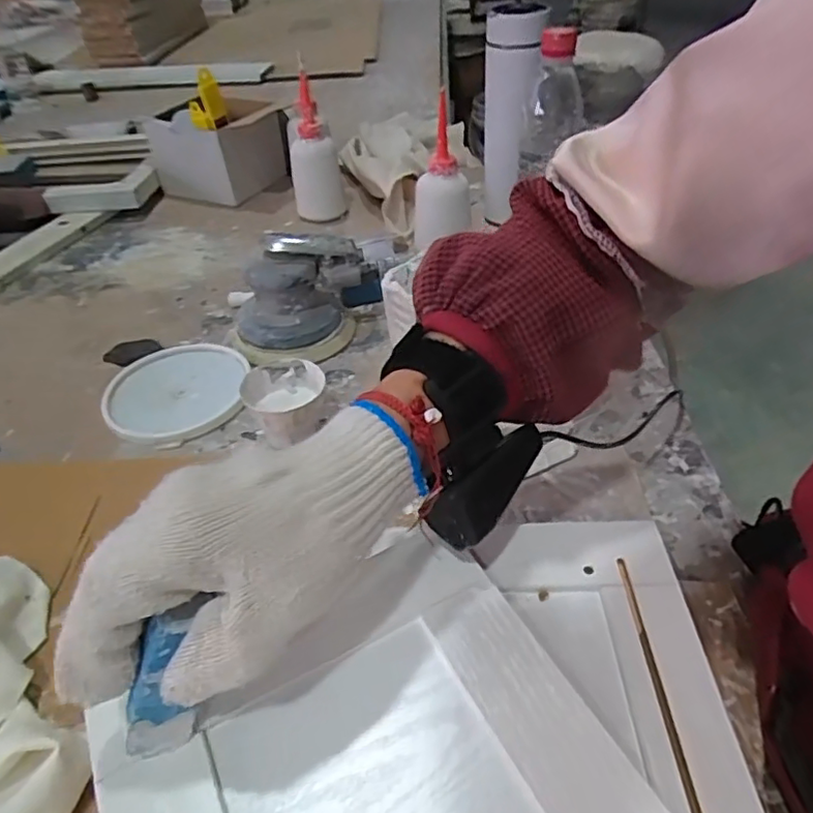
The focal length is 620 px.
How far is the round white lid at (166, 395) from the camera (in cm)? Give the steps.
Edges: (104, 423), (249, 363)
Physical size across the line of sight ≈ 13.4 cm
Apparent size = √((249 − 104)² + (423 − 363)²) = 157 px
Distance = focal length × physical size / apparent size = 620 × 13.4 / 157 = 52.9 cm
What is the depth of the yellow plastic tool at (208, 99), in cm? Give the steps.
Edges: (200, 67), (215, 129)
Physical size across the line of sight ≈ 7.9 cm
Apparent size = √((215 − 200)² + (129 − 67)²) = 64 px
Distance = focal length × physical size / apparent size = 620 × 7.9 / 64 = 76.5 cm
